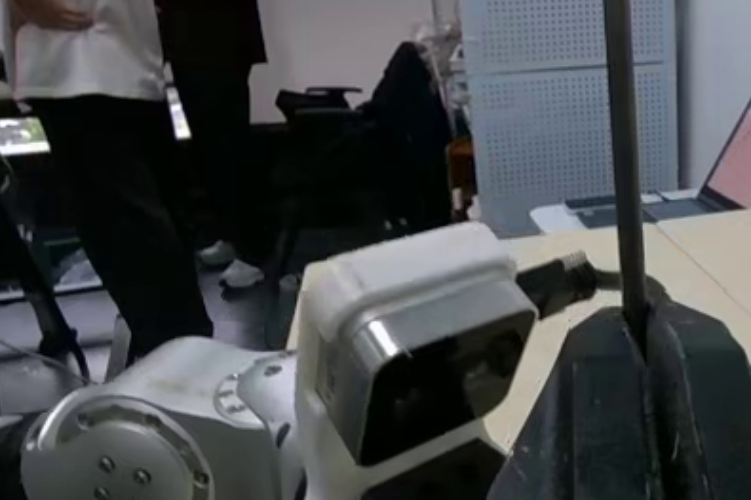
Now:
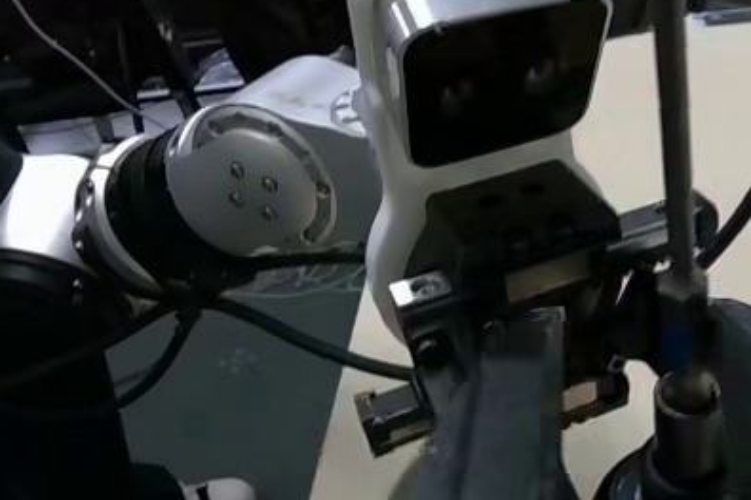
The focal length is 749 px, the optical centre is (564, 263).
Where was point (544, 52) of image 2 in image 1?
moved
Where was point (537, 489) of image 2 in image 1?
on the gripper
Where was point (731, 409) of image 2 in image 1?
on the gripper
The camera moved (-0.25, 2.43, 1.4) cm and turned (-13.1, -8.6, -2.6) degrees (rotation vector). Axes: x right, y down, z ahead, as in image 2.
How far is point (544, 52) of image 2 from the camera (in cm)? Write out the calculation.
Same point in image 1: it moved, so can't triangulate
Depth ≈ 13.6 cm
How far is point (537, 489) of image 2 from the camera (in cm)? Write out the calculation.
Same point in image 1: it moves with the camera, so can't triangulate
Depth ≈ 6.3 cm
